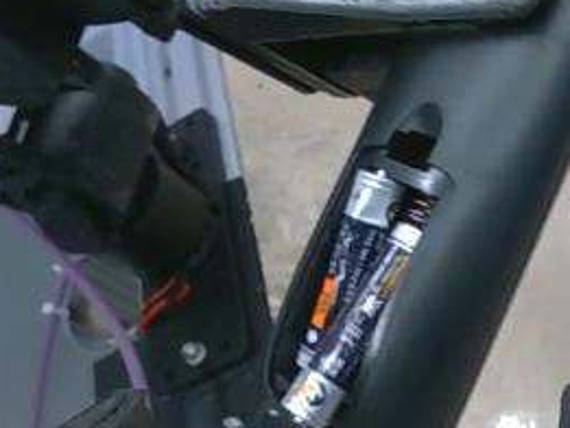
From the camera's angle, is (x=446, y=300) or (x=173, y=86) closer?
(x=446, y=300)

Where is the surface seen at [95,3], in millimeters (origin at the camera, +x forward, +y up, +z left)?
(298, 69, 62)

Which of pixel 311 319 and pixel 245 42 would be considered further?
pixel 245 42

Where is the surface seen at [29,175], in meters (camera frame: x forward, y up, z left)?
(0.438, 0.018, 0.125)

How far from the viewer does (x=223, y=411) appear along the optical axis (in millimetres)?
477

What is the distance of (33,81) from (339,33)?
180mm

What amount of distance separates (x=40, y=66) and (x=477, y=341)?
226 millimetres

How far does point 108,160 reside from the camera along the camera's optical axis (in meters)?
0.443

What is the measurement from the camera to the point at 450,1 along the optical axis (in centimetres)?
16.1

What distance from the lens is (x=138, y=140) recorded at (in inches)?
18.05

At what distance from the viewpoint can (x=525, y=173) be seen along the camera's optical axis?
15.3 cm

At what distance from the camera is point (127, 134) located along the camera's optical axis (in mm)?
453

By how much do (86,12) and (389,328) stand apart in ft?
0.644

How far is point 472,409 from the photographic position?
399 millimetres

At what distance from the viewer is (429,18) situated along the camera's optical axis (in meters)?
0.167

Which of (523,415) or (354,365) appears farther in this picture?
(523,415)

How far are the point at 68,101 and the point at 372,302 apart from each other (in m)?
0.316

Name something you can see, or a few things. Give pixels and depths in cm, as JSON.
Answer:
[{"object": "remote", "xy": [562, 49], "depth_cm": 15.2}]
